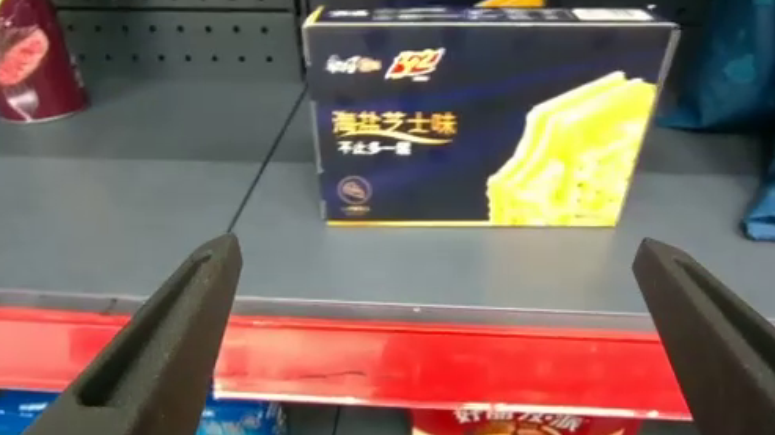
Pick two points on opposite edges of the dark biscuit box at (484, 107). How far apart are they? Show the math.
Actual size ≈ 17.3 cm
Edge pixels: (312, 107), (654, 107)
Size in pixels = 654 − 312 = 342 px
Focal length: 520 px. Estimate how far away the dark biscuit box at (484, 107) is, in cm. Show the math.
Depth = focal length × actual size ÷ size in pixels = 520 × 17.3 ÷ 342 = 26.3 cm
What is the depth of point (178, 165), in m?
0.355
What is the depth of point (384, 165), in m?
0.283
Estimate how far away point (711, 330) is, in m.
0.092
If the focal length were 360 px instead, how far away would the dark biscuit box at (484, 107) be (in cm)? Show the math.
Depth = focal length × actual size ÷ size in pixels = 360 × 17.3 ÷ 342 = 18.2 cm
